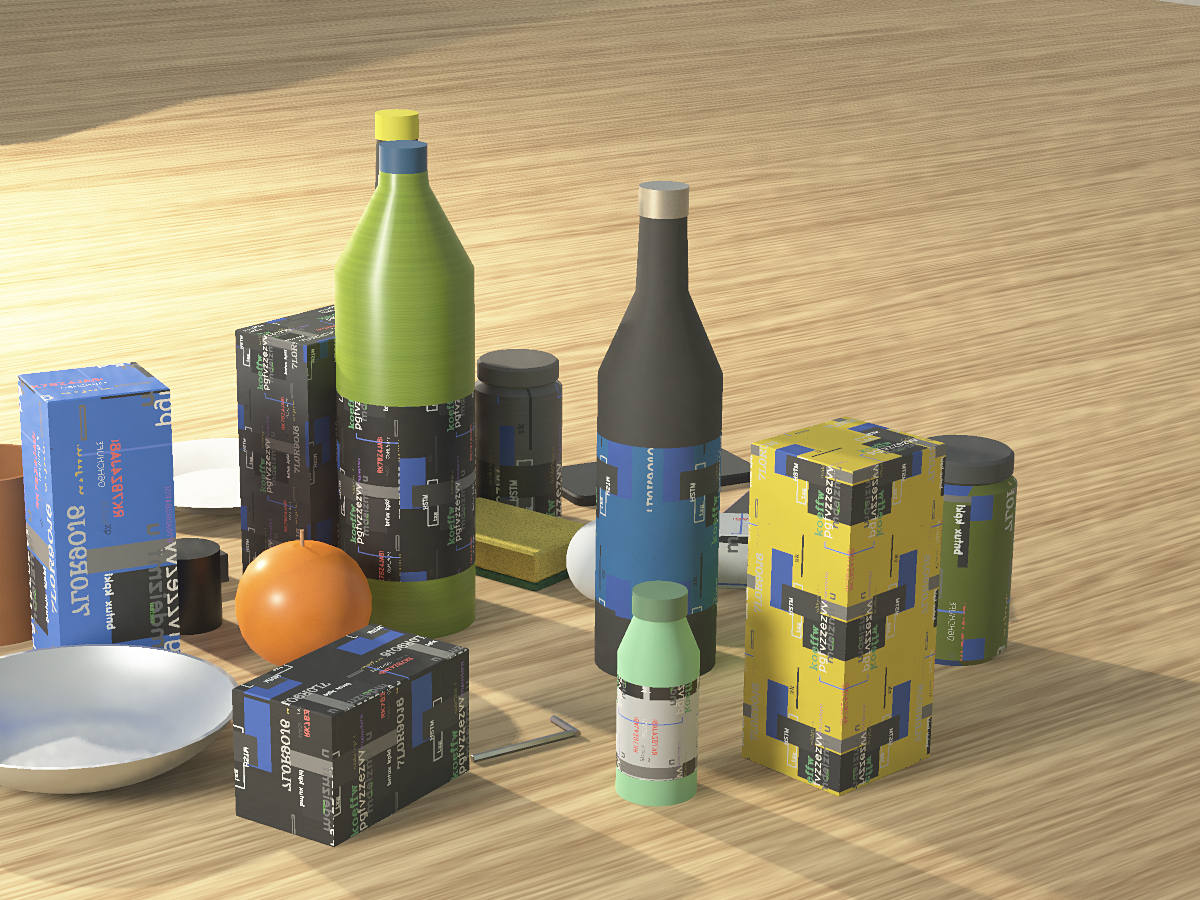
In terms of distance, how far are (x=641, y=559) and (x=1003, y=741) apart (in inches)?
9.46

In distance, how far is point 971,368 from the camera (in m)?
2.278

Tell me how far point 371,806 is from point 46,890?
17.6 centimetres

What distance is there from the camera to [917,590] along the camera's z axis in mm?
1411

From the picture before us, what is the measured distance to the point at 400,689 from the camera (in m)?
1.360

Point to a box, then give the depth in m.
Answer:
(99,507), 1.497 m

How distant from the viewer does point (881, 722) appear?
141.4 centimetres

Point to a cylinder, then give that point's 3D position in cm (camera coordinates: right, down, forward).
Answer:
(199, 585), at (-25.5, 8.6, 161.9)

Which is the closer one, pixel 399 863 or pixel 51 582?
pixel 399 863

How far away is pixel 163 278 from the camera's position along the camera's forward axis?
2578 mm

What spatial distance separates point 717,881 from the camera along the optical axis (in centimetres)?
130.3

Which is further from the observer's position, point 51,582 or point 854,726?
point 51,582

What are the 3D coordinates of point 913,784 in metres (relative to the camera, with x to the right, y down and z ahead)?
(0.175, 0.186, 1.420)

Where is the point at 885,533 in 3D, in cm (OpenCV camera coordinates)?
(15.5, 4.5, 137.9)

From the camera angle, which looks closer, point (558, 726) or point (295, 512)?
point (558, 726)

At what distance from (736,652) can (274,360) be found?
13.70 inches

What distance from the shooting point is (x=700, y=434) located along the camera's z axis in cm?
152.1

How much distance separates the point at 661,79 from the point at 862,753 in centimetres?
258.5

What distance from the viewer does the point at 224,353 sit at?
2.298 m
